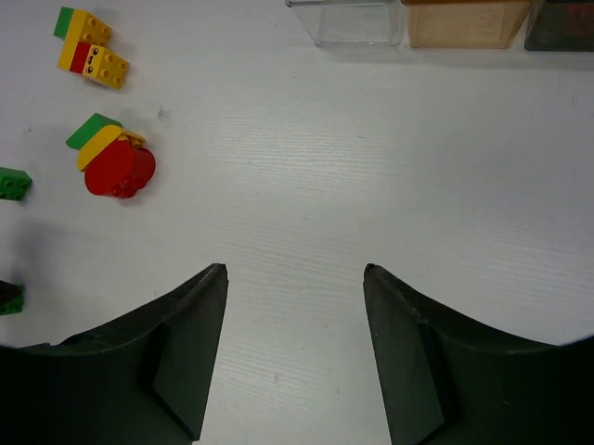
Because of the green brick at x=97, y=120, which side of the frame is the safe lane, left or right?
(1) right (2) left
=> (1)
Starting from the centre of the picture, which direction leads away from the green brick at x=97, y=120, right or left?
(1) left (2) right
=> (2)
